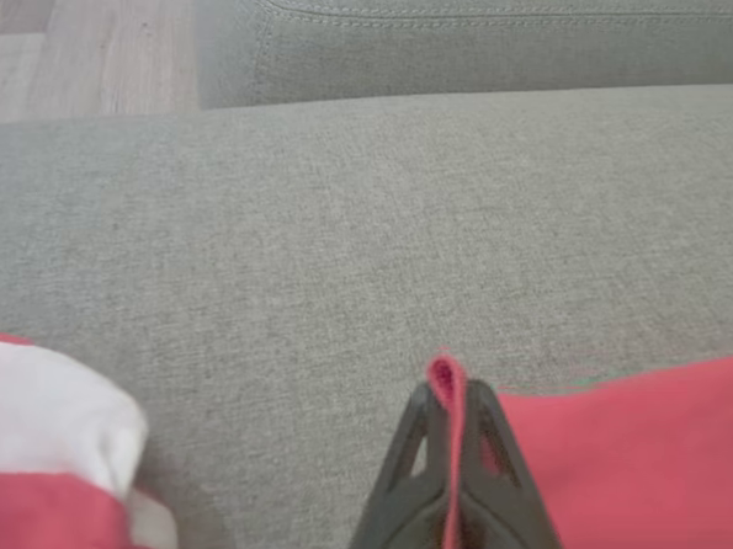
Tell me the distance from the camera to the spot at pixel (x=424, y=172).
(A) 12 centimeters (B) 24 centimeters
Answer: B
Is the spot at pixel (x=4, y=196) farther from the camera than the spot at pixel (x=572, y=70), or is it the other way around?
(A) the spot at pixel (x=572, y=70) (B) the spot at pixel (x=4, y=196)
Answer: A
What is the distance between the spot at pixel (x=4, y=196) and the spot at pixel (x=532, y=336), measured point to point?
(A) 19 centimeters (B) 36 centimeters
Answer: A
